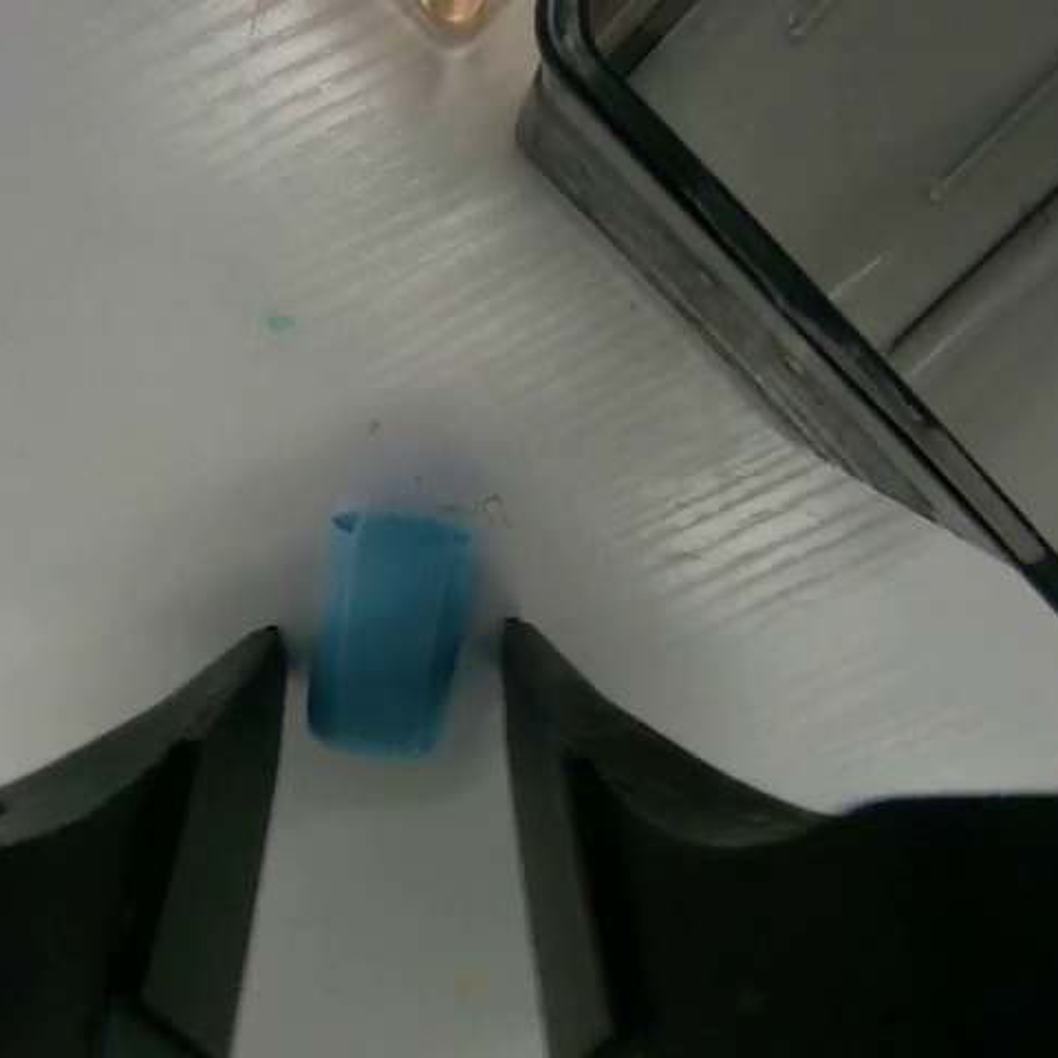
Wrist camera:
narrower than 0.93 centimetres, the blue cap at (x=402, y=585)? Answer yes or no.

No

